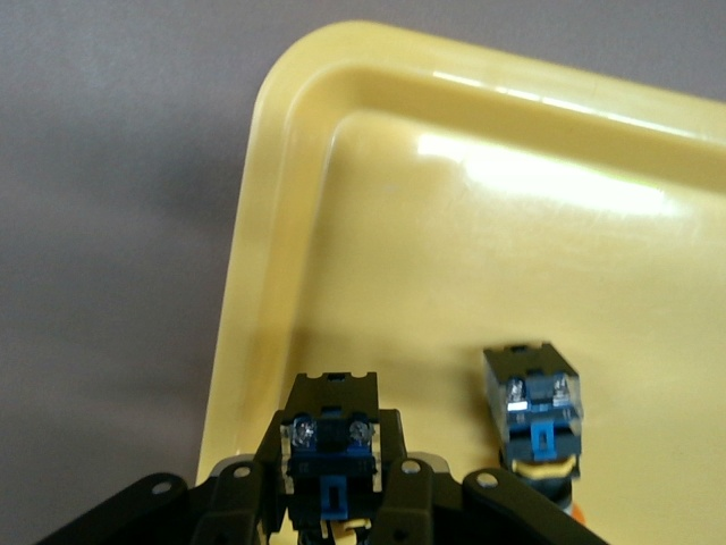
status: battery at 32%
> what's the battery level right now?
the battery is at 32%.
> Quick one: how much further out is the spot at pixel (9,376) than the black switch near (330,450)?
~3.5 inches
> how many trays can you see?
just one
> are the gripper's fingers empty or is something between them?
something's between them
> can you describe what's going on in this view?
a black gripper at the bottom of the view has its fingers around a small dark electrical-looking part with screws and a blue tab. a similar part is off to the right, over a shiny yellow tray. the tray sits on a plain grey surface.
